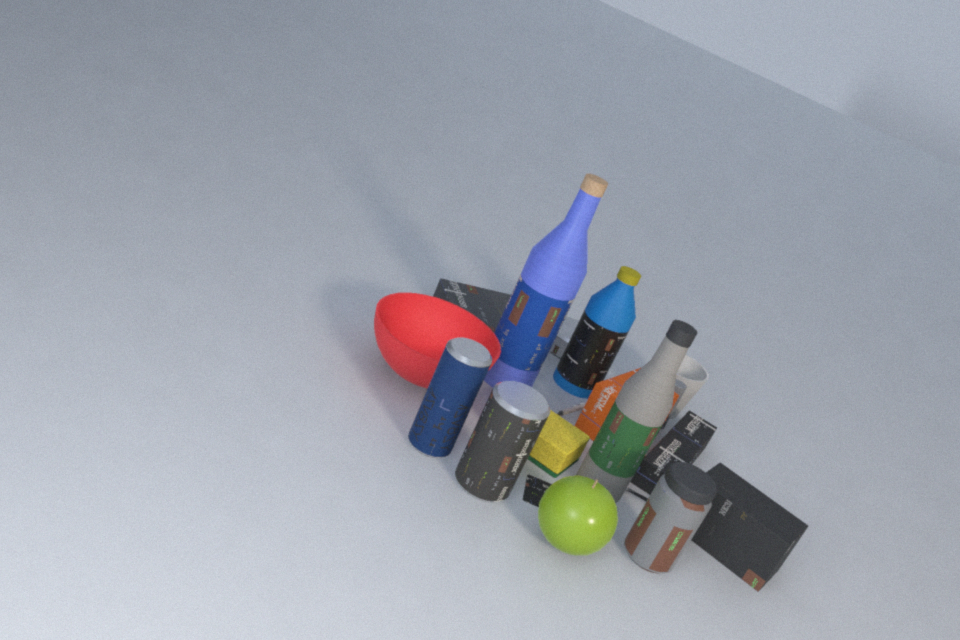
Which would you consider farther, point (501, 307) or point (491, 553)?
point (501, 307)

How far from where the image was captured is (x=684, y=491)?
1017mm

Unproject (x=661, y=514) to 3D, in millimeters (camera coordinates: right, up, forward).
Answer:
(191, -205, 1034)

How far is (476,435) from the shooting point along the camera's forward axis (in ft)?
3.430

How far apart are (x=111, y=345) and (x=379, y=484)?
32.7cm

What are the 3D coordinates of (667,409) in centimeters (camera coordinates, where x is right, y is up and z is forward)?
(21.0, -10.0, 109.9)

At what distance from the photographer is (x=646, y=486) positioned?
1.200m

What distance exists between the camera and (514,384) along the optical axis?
105.3cm

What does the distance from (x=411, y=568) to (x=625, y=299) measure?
20.48 inches

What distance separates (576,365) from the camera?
133.3cm

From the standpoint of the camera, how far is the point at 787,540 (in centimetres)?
108.5

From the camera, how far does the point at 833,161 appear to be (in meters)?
3.796

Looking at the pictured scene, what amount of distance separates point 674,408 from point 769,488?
0.546 ft

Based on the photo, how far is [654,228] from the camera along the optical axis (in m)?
2.161

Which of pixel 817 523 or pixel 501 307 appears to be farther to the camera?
pixel 501 307

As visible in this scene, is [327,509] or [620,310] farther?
[620,310]

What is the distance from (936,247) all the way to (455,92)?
167.0 cm
